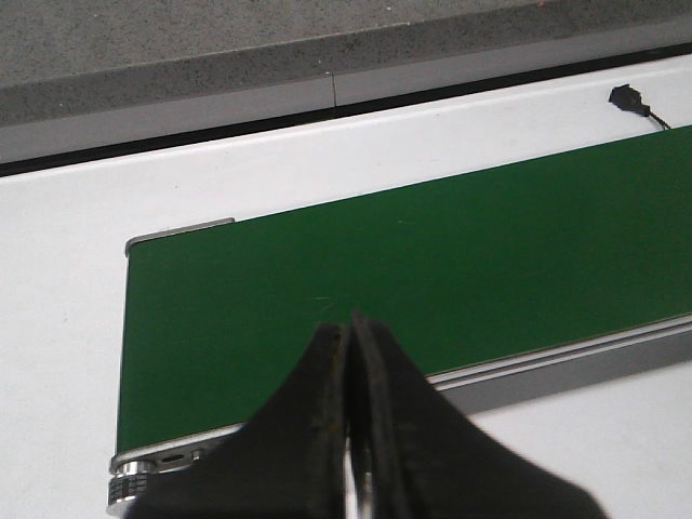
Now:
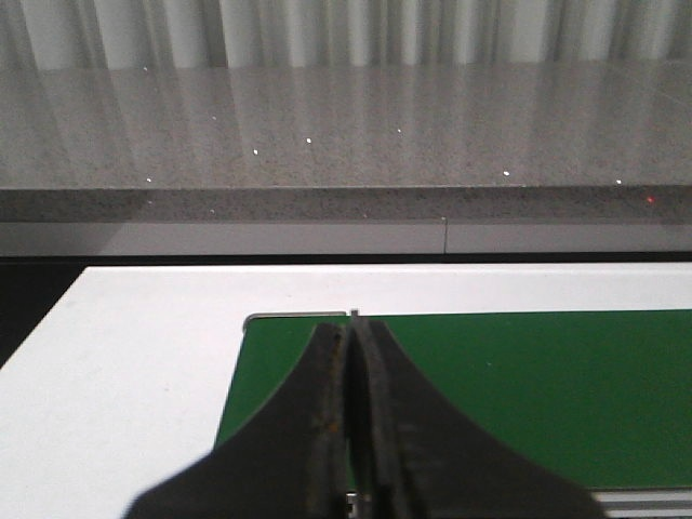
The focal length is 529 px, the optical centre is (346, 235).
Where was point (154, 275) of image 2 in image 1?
[19, 186]
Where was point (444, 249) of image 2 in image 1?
[334, 102]
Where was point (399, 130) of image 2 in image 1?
out of view
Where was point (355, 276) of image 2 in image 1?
[244, 150]
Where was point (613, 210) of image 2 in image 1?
[501, 35]
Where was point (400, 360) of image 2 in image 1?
on the gripper
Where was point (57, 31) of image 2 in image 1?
out of view
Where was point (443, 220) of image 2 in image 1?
[328, 74]
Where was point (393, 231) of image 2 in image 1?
[276, 94]
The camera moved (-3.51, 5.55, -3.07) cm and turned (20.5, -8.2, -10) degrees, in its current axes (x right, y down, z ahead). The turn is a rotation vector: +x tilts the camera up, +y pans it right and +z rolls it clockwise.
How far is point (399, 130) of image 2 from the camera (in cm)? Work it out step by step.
In image 1: out of view, so can't triangulate
Estimated depth ≈ 72.2 cm
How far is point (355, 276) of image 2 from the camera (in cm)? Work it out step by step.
In image 1: (244, 150)
Lens distortion: small
Without the rotation = (244, 150) rotated by (-20.5, 8.2, 10) degrees = (321, 331)
Disparity in y = 331 − 276 = 55 px
Pixels from centre = 331 − 235 = 96 px
Depth = (focal length × move down − pixels from centre × move ahead) ÷ disparity = (529 × 5.55 − 96 × (-3.07)) ÷ 55 = (2935.95 − (-294.72)) ÷ 55 = 3230.67 ÷ 55 = 58.7 cm
